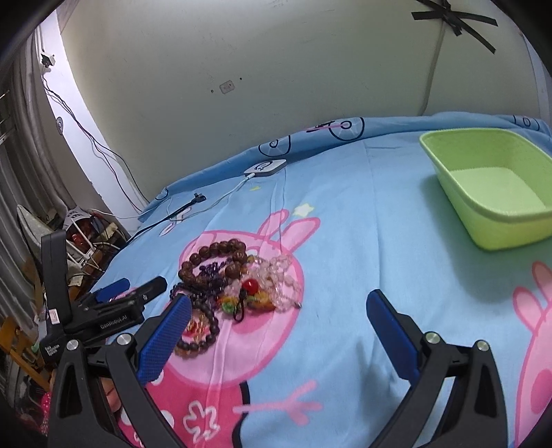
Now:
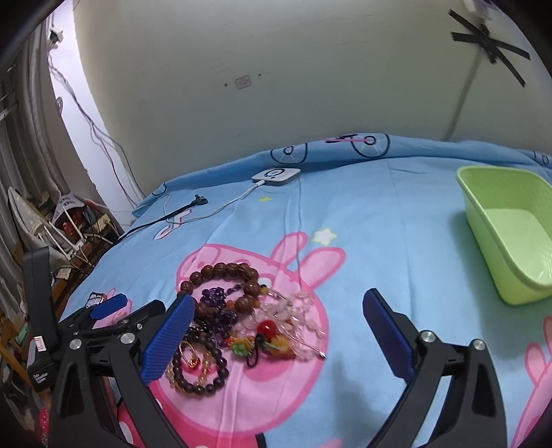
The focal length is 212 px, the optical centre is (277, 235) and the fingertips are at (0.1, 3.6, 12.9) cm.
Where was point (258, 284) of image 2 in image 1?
[246, 254]
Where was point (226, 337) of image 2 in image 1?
[218, 299]
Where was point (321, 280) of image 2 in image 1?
[298, 244]
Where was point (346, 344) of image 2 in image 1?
[319, 294]
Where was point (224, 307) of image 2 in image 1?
[216, 274]
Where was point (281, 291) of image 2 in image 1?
[265, 257]
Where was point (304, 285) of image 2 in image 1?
[284, 250]
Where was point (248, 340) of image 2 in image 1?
[235, 298]
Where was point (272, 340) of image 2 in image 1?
[254, 295]
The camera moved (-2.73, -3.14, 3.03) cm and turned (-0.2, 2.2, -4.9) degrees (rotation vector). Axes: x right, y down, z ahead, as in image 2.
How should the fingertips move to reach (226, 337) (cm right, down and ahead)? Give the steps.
Same point in image 1: (218, 299)
Lens distortion: too large to triangulate
Depth by eye ≈ 16.5 cm
Right of the camera ≈ -4.4 cm
Down from the camera ≈ 8.9 cm
From the fingertips = (right, down, depth) - fingertips = (-4.4, 8.9, 16.5) - (0.1, 3.6, 12.9) = (-4.5, 5.3, 3.6) cm
Is that point where the fingertips would close? no
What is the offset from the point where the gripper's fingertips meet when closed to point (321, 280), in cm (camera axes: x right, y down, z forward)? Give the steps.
Same point in image 1: (298, 244)
Lens distortion: small
Without the rotation = (298, 244) rotated by (0.2, -2.2, 4.9) degrees = (289, 245)
Disparity in y = 245 - 280 = -35 px
Pixels from centre = 245 - 235 = 10 px
Depth = (focal length * move down - pixels from centre * move ahead) / disparity = (212 * (-3.14) - 10 * 3.03) / (-35) = (-665.68 - 30.3) / (-35) = -695.98 / (-35) = 19.9 cm
Right of the camera ≈ 4.2 cm
Down from the camera ≈ 4.4 cm
From the fingertips = (right, down, depth) - fingertips = (4.2, 4.4, 19.9) - (0.1, 3.6, 12.9) = (4.1, 0.8, 7.0) cm
Is that point where the fingertips would close? no
